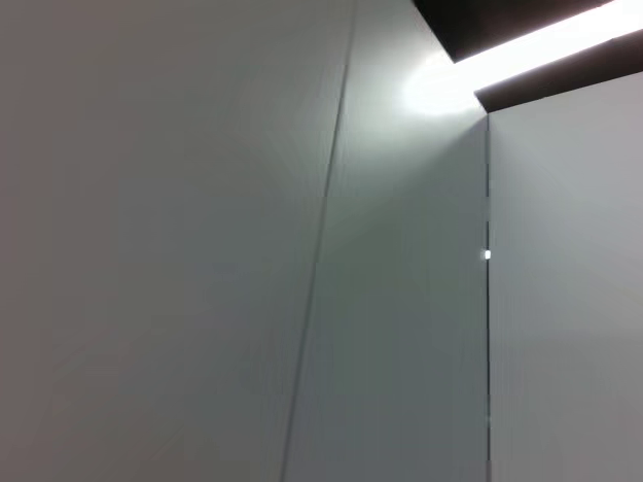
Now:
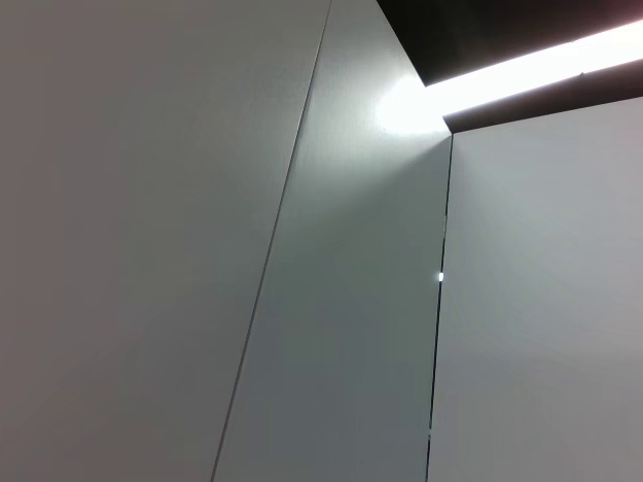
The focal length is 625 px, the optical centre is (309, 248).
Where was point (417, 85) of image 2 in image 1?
[445, 64]
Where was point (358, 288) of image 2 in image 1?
[405, 278]
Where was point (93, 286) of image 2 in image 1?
[150, 299]
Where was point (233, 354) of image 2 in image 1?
[289, 355]
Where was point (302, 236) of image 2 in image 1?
[347, 231]
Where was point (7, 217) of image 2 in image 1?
[64, 239]
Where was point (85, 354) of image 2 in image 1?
[149, 366]
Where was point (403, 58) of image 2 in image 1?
[430, 37]
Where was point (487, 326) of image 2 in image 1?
[539, 307]
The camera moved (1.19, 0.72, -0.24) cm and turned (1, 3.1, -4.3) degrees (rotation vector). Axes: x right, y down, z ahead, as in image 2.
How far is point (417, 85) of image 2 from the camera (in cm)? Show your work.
Match in image 1: (445, 64)
Lens distortion: small
With the camera's turn undone = (445, 64) rotated by (-1, -3.1, 4.3) degrees = (422, 87)
Disparity in x = 422 - 417 = 5 px, too small to triangulate
Depth: about 99.5 cm
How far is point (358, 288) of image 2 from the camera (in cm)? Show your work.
Match in image 1: (405, 278)
Lens distortion: small
With the camera's turn undone = (405, 278) rotated by (-1, -3.1, 4.3) degrees = (368, 295)
Disparity in x = 368 - 358 = 10 px
Pixels from centre = 368 - 309 = 59 px
Depth = (focal length * move right - pixels from centre * move ahead) / disparity = (625 * 1.19 - 59 * (-0.24)) / 10 = (743.75 - (-14.16)) / 10 = 757.91 / 10 = 75.8 cm
